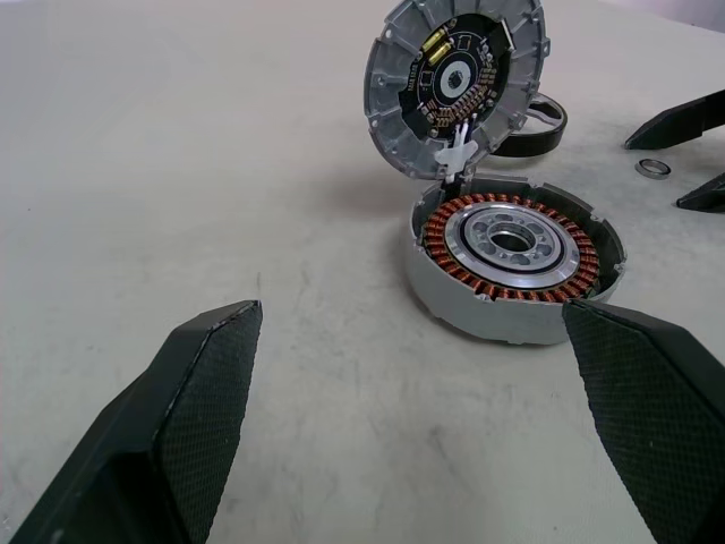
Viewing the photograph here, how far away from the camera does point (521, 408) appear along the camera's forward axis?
0.15 metres

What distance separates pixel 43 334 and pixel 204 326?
11.8 cm

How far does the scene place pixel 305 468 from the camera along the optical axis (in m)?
0.13

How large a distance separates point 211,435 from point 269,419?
0.07 metres

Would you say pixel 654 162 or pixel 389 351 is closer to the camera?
pixel 389 351

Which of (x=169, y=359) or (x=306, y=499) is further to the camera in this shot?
(x=306, y=499)

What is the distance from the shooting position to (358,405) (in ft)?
0.48

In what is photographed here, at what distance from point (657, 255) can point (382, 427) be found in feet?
0.53

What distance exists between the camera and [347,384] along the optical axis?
0.15m

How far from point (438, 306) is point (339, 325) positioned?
38mm

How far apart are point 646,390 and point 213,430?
7.1 cm

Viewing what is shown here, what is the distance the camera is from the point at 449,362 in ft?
0.53

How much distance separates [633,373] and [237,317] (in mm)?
72

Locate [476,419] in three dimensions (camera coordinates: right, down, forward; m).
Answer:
(0.037, 0.047, 0.144)

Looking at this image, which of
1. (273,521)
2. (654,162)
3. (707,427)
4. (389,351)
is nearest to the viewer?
(707,427)

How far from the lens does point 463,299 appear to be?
16.0 centimetres

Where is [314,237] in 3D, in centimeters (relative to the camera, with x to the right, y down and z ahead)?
(-2.1, -1.7, 20.3)

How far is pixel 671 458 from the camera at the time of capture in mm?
65

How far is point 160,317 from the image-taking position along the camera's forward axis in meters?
0.17

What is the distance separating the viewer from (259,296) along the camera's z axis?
0.18 meters

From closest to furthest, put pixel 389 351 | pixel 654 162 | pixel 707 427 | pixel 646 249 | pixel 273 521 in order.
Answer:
pixel 707 427, pixel 273 521, pixel 389 351, pixel 646 249, pixel 654 162

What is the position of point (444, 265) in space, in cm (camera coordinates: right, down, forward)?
(3.1, -0.4, 16.8)
